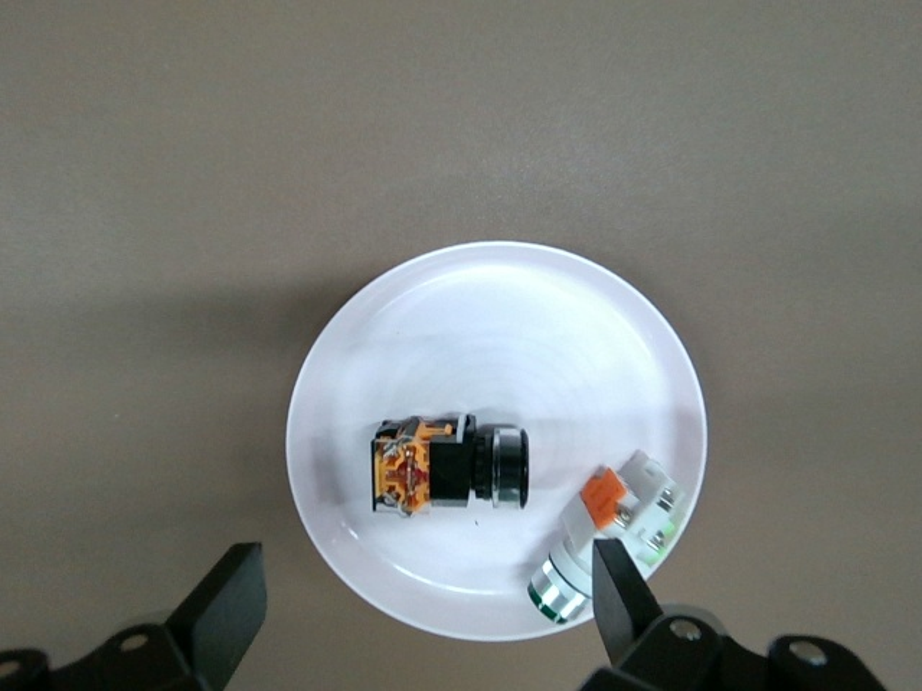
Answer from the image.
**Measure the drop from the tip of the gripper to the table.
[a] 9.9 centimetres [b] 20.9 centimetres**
a

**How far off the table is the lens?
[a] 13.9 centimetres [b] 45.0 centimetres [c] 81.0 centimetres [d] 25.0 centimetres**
d

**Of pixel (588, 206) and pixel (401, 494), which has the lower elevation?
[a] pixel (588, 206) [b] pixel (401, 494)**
a

